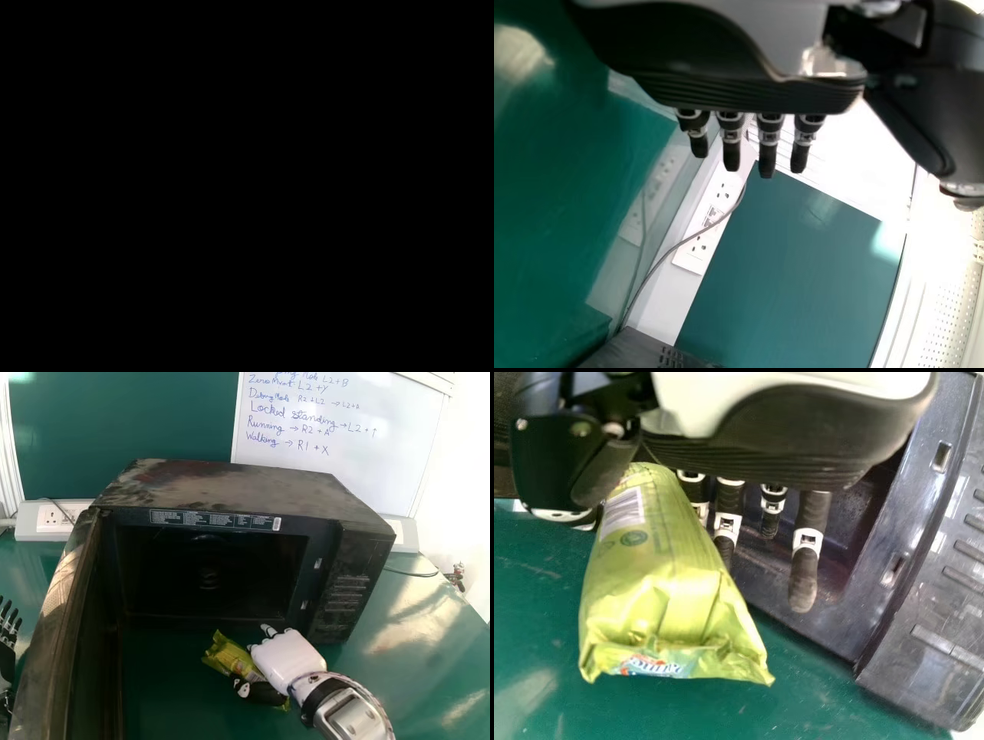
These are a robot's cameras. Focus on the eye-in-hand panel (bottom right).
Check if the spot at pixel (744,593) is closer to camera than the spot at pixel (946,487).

No.

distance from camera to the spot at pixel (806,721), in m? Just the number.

0.141

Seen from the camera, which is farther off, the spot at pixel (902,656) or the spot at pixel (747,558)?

spot at pixel (747,558)

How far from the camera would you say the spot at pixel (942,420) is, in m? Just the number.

0.174

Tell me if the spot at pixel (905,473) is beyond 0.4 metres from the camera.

No.

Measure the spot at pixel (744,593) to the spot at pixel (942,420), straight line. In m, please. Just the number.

0.209

